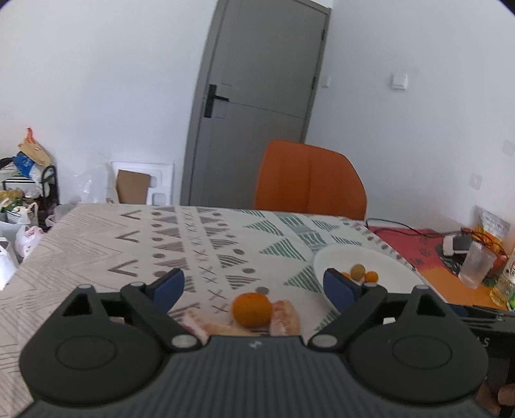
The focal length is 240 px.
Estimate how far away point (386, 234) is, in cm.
59.3
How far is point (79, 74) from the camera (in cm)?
105.6
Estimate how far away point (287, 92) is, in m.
1.58
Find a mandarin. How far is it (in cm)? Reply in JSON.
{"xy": [252, 309], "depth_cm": 23.1}
